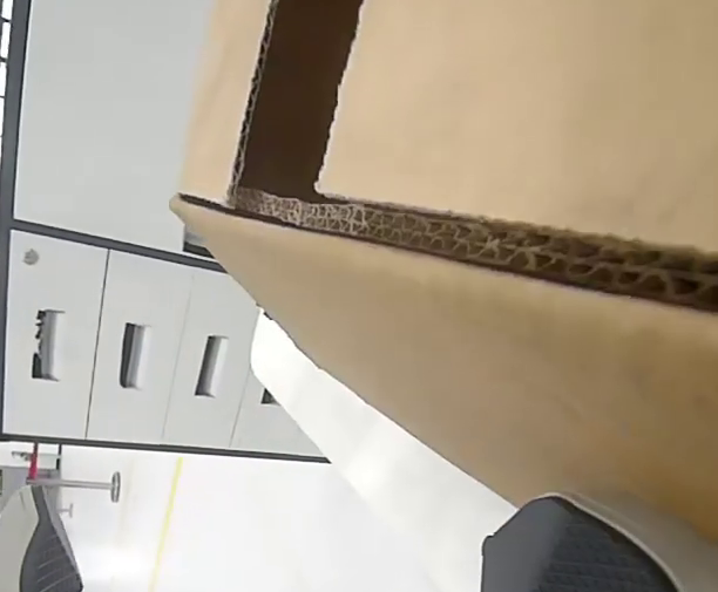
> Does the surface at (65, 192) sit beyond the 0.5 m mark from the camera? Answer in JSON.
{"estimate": true}
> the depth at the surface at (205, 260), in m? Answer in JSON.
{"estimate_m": 0.912}
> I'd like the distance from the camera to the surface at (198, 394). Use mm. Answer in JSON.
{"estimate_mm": 1000}
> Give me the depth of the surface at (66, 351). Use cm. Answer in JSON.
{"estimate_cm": 86.5}
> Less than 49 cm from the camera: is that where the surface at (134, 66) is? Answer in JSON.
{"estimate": false}
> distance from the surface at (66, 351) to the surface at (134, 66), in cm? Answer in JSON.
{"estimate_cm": 42.4}
